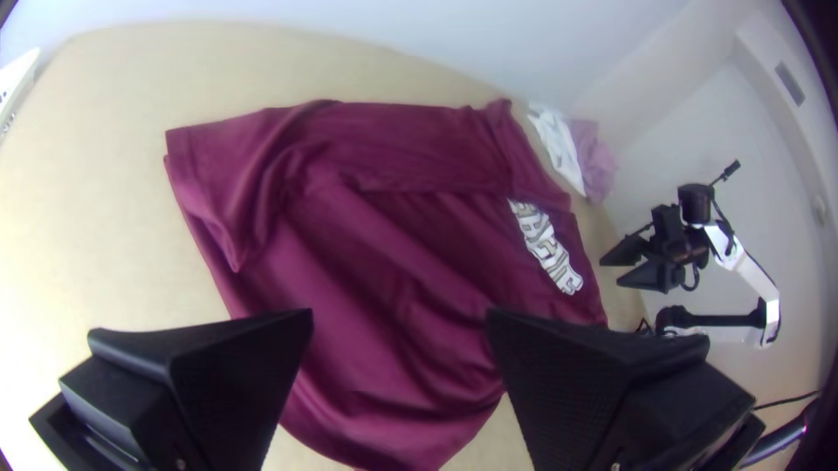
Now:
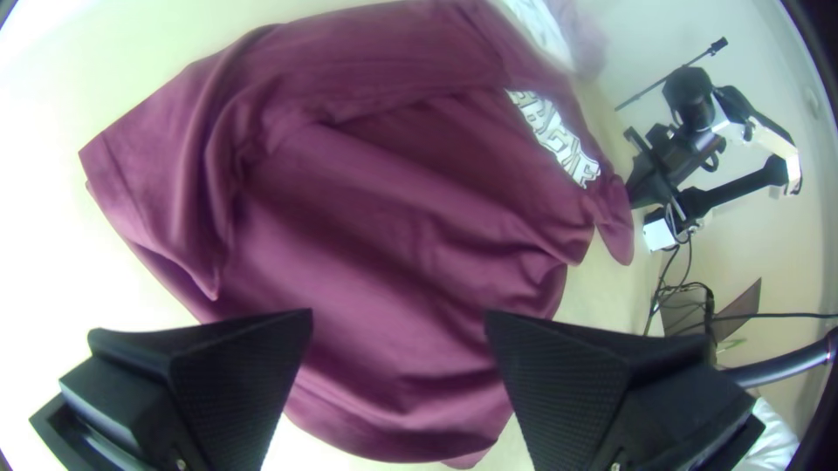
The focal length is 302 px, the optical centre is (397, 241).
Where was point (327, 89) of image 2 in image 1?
[361, 163]
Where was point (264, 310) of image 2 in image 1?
[265, 301]
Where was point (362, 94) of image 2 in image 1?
[386, 175]
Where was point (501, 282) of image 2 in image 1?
[462, 348]
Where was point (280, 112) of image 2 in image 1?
[321, 168]
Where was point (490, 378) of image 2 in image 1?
[432, 417]
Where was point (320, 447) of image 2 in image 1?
hidden
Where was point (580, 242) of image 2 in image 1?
hidden
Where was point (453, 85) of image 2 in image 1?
[461, 185]
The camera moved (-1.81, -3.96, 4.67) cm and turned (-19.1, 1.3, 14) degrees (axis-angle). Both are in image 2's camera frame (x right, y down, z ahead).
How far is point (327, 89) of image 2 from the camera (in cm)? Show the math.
Same point in image 1: (361, 163)
Lens distortion: too large to triangulate
Depth ≈ 19.6 cm
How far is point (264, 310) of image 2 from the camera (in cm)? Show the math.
Same point in image 1: (265, 301)
Lens distortion: too large to triangulate
Depth ≈ 15.0 cm
